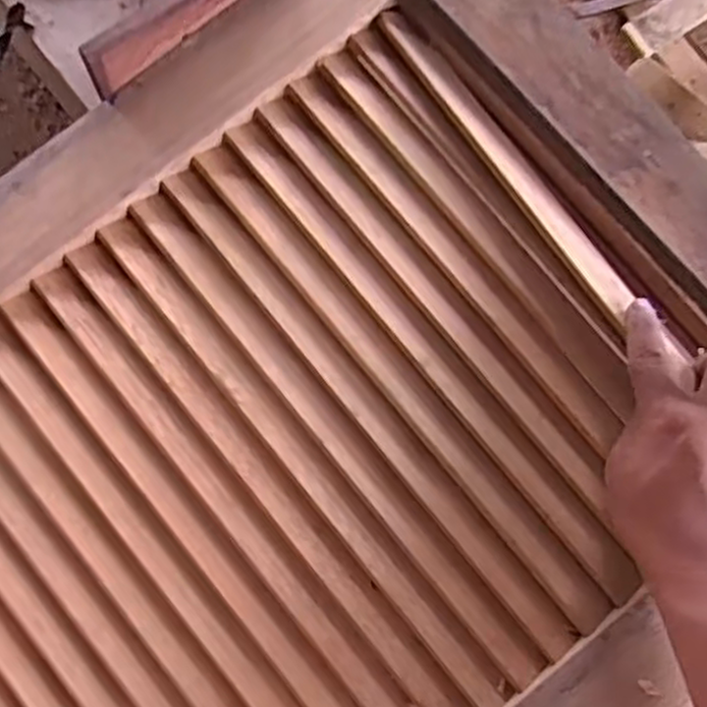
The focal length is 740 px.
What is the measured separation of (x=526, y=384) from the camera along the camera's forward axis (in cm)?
46.0

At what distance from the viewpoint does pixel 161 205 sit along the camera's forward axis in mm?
487

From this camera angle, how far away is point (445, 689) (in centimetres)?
40.5

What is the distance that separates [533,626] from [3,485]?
12.90 inches

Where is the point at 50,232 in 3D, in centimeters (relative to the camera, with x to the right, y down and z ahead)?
(-18.8, -7.0, 47.3)

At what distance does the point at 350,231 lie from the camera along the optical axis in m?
0.489

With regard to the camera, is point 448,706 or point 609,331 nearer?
point 448,706

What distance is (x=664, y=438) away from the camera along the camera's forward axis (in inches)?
15.12

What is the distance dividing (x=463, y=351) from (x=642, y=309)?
0.103m

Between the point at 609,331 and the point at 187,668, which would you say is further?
the point at 609,331

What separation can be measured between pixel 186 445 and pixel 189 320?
7.8 centimetres

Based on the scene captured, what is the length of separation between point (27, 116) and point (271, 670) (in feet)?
1.575

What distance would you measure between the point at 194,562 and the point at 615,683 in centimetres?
25.0

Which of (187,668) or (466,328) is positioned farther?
(466,328)

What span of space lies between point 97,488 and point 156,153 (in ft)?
0.701

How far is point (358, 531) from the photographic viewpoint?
427 mm

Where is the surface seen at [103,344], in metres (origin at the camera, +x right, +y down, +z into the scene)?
(-0.154, -0.002, 0.458)

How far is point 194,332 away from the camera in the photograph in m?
0.462

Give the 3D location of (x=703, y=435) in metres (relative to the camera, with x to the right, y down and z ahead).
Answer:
(0.176, 0.044, 0.378)

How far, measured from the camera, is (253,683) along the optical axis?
0.402m

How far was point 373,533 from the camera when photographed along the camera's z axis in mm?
427
